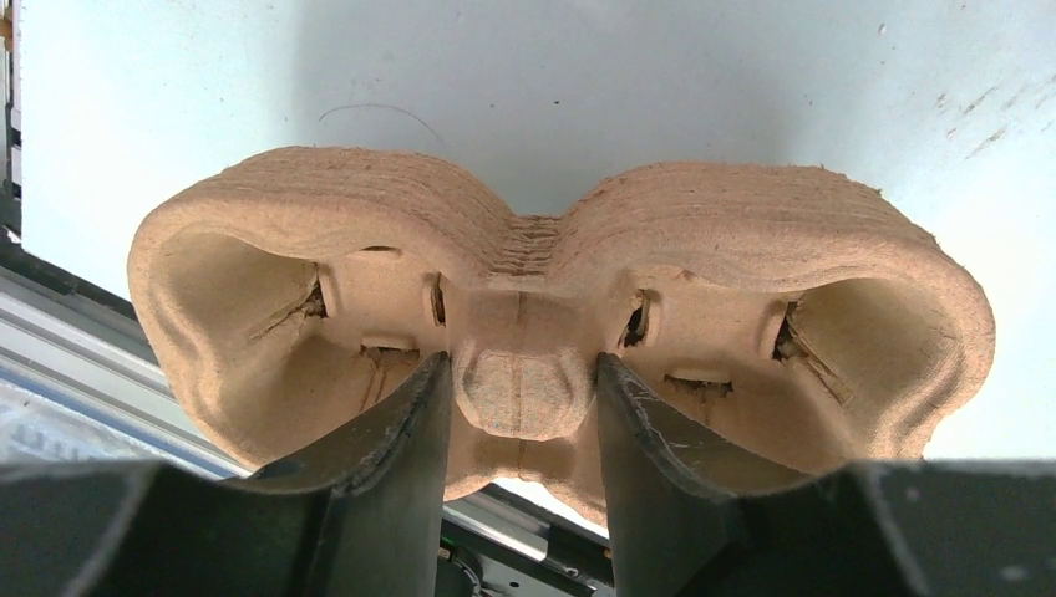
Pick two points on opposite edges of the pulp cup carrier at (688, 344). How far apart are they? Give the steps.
Physical span ≈ 19.8 cm
Edges: (142, 322), (993, 357)
Apparent span = sqrt((993 - 142)^2 + (357 - 322)^2) = 852 px
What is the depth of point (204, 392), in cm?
14.5
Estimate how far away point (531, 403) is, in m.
0.135
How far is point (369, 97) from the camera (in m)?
0.186
